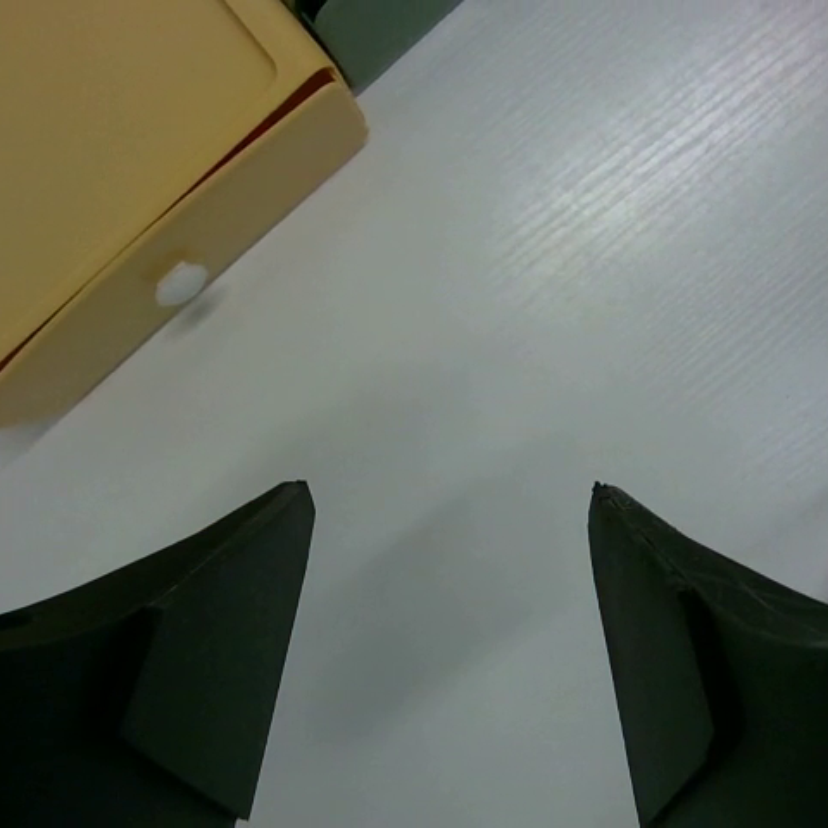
left/right shift for the mustard yellow box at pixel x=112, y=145 (cm): left: 10.7
axial distance tip to the mustard yellow box (cm): 12.1
left or right from the jaws to the white knob: left
